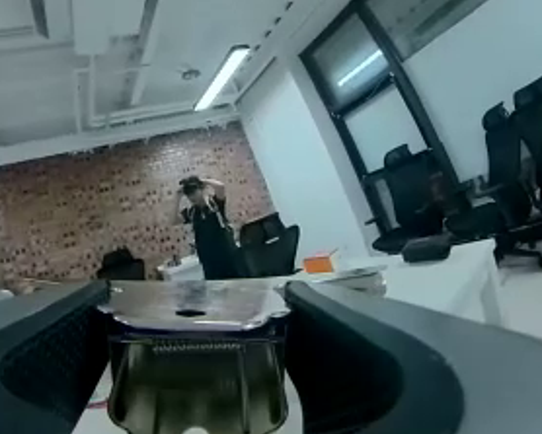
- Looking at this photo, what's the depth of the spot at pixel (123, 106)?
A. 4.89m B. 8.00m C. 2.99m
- C.
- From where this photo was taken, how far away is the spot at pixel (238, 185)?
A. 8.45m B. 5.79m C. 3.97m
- C.
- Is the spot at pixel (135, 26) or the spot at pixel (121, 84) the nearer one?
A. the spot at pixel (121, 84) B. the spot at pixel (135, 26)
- B.
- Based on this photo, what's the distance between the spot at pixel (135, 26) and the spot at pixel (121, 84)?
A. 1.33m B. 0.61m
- A.
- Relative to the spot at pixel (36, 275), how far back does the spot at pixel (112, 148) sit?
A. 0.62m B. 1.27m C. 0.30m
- A.
